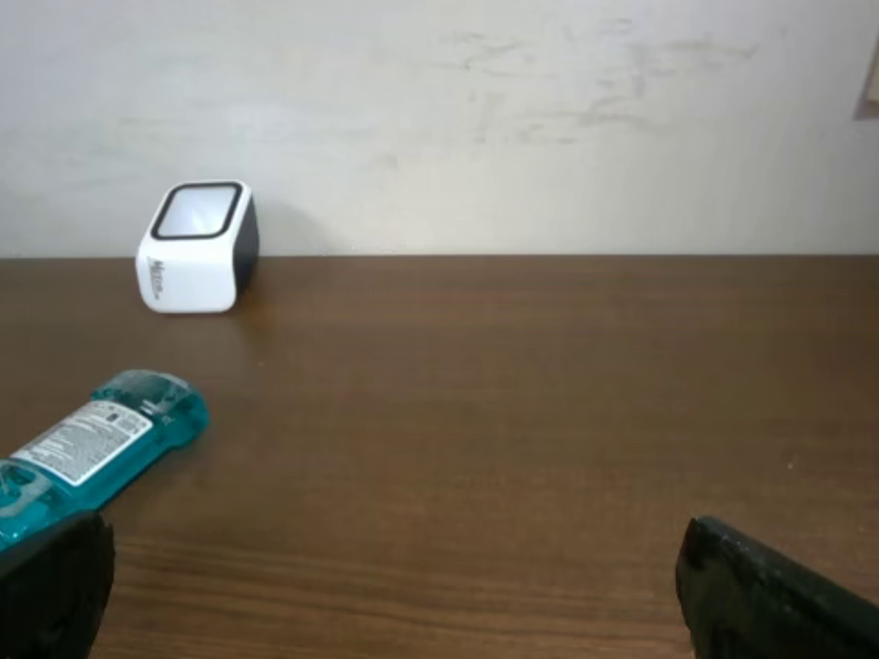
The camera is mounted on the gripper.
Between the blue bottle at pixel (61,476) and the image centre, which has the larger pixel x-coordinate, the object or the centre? The centre
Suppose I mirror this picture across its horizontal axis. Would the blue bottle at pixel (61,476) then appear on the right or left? Left
